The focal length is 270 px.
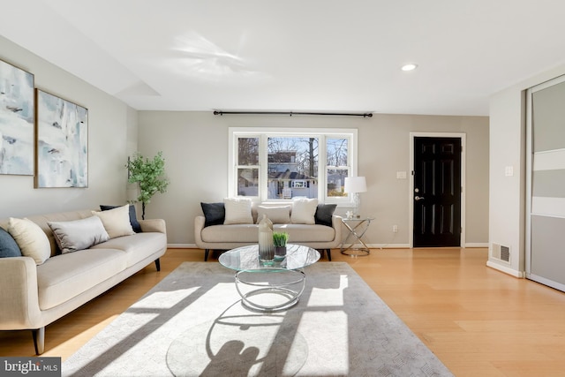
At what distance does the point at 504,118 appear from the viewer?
12.2ft

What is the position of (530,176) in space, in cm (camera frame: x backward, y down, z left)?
(-341, -16, -313)

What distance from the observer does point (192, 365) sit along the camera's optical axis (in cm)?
168

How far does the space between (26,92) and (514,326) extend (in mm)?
4931

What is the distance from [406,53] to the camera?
9.13 feet

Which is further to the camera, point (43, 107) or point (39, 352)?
point (43, 107)

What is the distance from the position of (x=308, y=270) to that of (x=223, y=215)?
1.68 meters

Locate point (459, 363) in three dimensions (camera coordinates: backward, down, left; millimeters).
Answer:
(-1741, 1130, -1144)

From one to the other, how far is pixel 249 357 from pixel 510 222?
380 cm

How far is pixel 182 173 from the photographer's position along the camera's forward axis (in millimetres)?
4898

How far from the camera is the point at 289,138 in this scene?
16.8 feet

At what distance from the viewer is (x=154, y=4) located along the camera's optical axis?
2057mm

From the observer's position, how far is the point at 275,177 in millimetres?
5098

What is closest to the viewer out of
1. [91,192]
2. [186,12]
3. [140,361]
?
[140,361]

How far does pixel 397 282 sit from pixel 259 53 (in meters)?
3.03

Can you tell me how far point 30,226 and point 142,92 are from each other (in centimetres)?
259

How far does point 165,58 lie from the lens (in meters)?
2.92

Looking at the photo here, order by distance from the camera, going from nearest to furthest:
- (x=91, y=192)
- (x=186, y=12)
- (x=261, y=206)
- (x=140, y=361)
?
(x=140, y=361), (x=186, y=12), (x=91, y=192), (x=261, y=206)

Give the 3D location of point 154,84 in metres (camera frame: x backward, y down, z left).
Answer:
(-3.64, -1.41, 1.73)

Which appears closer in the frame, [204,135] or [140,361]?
[140,361]

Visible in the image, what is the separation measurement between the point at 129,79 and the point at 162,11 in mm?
2158

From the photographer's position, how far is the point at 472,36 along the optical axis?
245 cm

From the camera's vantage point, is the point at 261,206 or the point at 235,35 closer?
the point at 235,35
